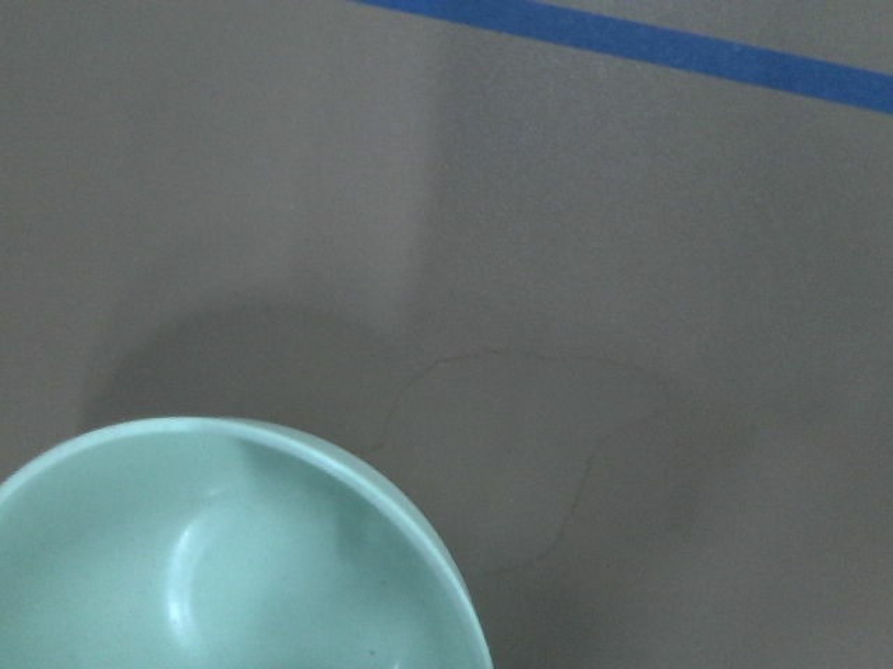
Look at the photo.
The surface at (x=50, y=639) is 3.4 cm above the tabletop.
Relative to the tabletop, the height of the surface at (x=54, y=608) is 3.4 cm.
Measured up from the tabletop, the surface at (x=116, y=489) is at 3.6 cm.
